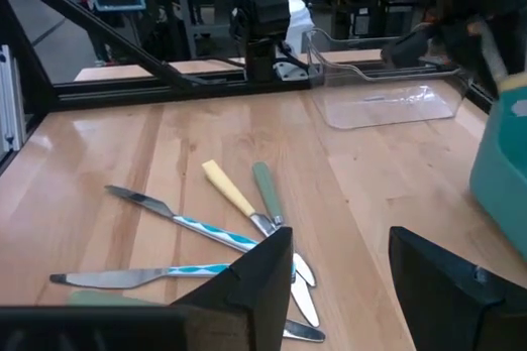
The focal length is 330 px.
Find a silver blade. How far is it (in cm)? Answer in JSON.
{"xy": [301, 296], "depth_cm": 28.5}
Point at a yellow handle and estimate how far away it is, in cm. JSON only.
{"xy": [216, 174], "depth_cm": 39.2}
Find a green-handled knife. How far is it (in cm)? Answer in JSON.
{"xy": [260, 169], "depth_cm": 40.8}
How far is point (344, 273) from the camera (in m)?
0.30
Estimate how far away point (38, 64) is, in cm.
48.6
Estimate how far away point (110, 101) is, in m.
0.53
